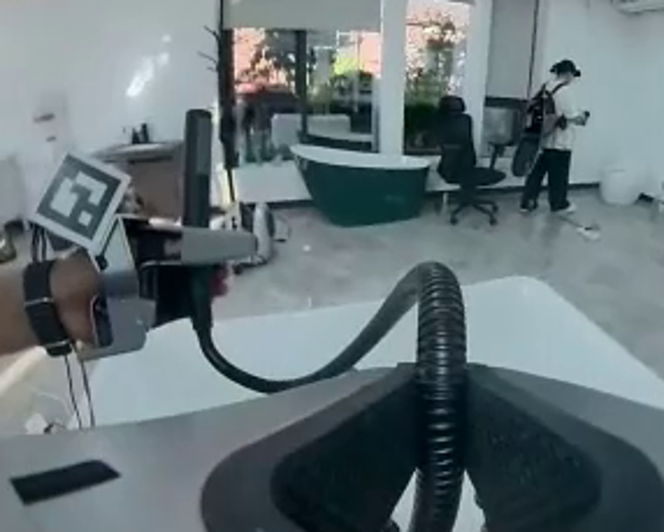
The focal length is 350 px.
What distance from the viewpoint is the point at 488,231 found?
9.380 ft

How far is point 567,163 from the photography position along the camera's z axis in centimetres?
271.3

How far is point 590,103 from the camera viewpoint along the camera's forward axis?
313.3 cm

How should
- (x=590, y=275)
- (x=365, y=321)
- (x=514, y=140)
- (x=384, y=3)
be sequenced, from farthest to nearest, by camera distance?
(x=514, y=140), (x=384, y=3), (x=590, y=275), (x=365, y=321)

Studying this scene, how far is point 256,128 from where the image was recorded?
133.89 inches

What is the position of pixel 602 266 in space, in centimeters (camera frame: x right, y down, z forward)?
(200.7, 7.8, 214.3)

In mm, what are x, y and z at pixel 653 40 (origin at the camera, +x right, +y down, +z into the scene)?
(3589, -2554, 2350)

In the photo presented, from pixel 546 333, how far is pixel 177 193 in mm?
2982

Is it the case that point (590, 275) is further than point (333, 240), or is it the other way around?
point (333, 240)

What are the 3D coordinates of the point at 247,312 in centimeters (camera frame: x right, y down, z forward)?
(-51.2, 28.2, 221.9)

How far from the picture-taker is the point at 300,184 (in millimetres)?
3595

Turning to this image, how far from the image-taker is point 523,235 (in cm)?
270.0

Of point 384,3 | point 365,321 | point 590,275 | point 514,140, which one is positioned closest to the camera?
point 365,321

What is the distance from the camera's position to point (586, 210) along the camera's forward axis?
3068 mm

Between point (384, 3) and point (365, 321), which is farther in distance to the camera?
point (384, 3)

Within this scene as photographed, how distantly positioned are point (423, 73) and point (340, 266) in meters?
2.19

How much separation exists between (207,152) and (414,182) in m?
2.87

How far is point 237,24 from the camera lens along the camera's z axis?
113.02 inches

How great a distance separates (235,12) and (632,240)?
13.970 feet

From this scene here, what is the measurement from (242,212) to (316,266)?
0.66 metres

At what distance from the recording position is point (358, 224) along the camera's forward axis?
124.06 inches

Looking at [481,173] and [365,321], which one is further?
[481,173]

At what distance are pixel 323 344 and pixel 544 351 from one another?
2.440ft
